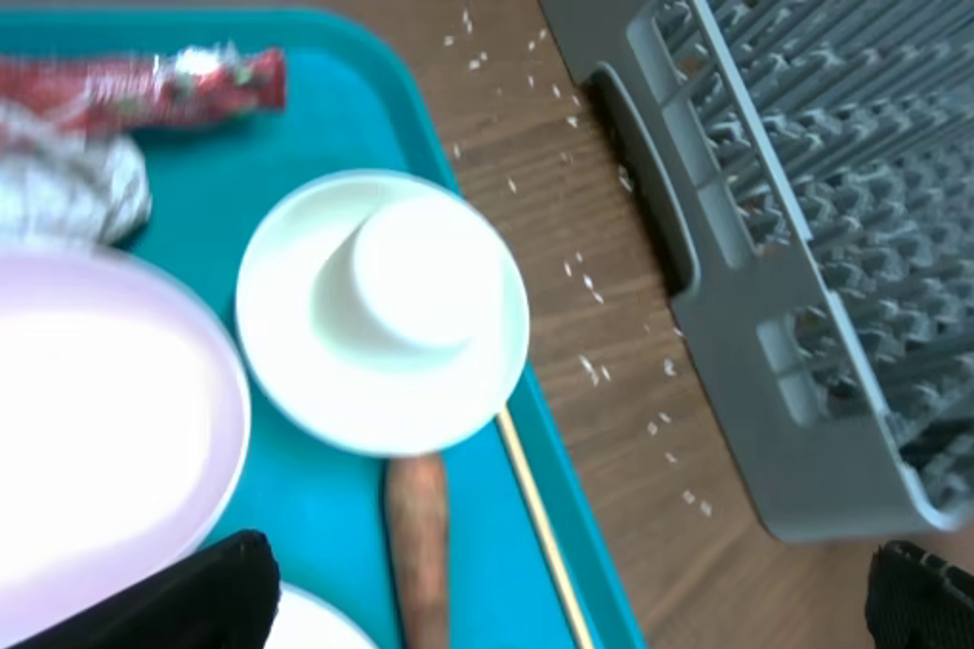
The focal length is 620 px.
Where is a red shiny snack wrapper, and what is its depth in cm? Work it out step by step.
Position in the image: (100, 96)
Endpoints: (122, 130), (123, 58)
Size in the image = sqrt((123 - 122)**2 + (130 - 58)**2) = 72 px
True size ~ 2.7 cm
Depth = focal length * true size / size in the image = 620 * 2.7 / 72 = 23.2 cm
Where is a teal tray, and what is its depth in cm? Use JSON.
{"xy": [354, 123], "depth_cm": 31.5}
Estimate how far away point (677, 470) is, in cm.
36.7
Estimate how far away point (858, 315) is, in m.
0.455
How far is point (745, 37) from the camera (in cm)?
46.8
